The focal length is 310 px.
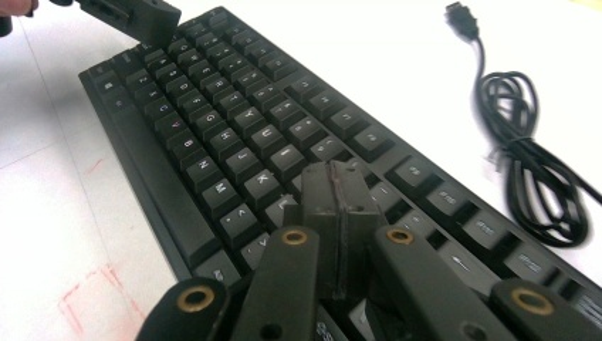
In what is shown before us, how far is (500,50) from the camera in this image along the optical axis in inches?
9.04

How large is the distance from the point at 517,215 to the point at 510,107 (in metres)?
0.08

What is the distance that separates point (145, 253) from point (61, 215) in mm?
61

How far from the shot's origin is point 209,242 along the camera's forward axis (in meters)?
0.14

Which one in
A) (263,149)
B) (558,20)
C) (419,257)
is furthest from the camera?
(558,20)

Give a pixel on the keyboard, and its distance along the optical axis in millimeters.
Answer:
(213, 128), 176 millimeters

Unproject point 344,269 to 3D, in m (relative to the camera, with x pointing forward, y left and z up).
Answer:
(0.076, -0.011, -0.025)

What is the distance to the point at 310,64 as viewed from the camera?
0.23 meters

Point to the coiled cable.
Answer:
(530, 188)

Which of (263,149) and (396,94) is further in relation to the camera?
(396,94)

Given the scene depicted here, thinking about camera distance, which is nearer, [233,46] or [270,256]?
[270,256]

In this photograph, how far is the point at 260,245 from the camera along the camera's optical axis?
13.3cm

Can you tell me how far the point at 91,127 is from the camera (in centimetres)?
21.4

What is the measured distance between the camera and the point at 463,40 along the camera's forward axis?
9.45 inches

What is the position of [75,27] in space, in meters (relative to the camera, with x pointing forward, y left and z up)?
(0.295, 0.216, 0.137)

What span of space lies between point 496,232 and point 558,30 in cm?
21.2

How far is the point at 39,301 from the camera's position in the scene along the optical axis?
0.15m

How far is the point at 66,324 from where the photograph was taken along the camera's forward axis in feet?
0.46

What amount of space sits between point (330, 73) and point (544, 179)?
146 millimetres
